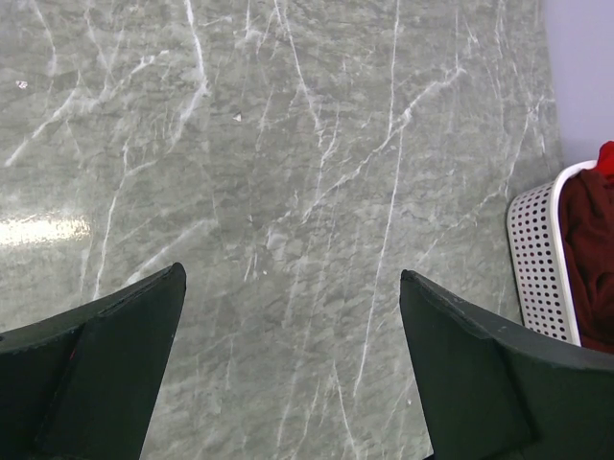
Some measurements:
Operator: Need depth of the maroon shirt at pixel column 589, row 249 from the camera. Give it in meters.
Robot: 0.496m.
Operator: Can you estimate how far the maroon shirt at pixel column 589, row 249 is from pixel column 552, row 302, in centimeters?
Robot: 8.5cm.
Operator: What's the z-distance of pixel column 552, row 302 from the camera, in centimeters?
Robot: 50.5cm.
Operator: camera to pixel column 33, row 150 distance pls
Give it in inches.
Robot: 11.6in.
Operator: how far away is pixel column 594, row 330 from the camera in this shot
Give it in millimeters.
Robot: 527mm.
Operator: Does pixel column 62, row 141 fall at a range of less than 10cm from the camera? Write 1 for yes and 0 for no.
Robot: 0
